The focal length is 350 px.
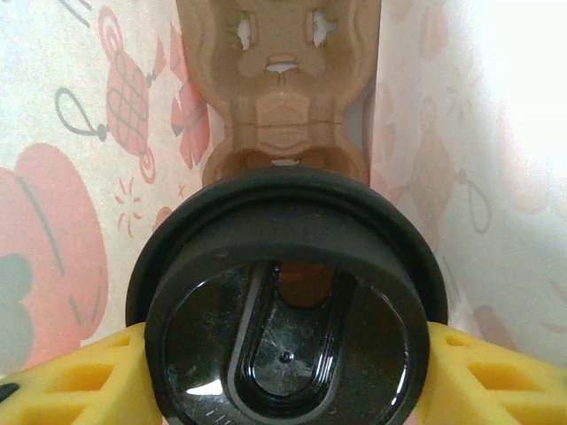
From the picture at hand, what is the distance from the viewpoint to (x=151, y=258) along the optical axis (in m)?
0.090

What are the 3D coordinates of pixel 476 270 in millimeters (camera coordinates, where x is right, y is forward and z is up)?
(67, 121, -19)

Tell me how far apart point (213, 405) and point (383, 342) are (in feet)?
0.143

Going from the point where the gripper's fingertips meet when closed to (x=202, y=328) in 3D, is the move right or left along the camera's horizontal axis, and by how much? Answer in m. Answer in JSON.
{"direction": "left", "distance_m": 0.020}

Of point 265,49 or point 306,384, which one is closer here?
point 306,384

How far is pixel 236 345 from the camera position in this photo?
0.080m

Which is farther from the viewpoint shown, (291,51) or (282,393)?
(291,51)

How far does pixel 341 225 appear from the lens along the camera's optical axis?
83mm

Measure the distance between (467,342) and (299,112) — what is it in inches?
6.41

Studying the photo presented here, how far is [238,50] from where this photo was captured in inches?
8.20

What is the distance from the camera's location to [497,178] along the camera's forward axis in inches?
4.14

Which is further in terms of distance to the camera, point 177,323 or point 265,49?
point 265,49

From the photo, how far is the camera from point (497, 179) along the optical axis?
0.345ft

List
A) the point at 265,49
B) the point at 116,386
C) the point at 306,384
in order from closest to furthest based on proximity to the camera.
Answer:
the point at 116,386, the point at 306,384, the point at 265,49

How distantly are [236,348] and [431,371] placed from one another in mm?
46

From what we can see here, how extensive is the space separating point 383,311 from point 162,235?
5.7 cm

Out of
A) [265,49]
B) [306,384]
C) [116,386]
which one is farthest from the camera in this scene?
[265,49]

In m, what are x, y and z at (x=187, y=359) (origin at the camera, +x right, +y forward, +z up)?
(-0.023, 0.081, -0.034)

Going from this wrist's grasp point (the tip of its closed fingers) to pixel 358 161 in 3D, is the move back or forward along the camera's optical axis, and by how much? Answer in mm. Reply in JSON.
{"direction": "forward", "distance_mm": 125}

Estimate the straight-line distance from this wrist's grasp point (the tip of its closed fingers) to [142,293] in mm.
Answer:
42

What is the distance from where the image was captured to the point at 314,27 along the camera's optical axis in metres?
0.206

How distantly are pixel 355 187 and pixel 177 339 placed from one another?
0.056 metres

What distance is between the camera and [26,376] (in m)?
0.066

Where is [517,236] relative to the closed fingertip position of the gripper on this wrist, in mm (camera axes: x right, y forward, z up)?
(66, 6, 29)

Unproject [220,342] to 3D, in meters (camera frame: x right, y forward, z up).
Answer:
(-0.015, 0.081, -0.029)

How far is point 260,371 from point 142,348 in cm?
2.9

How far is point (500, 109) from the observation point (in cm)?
10.0
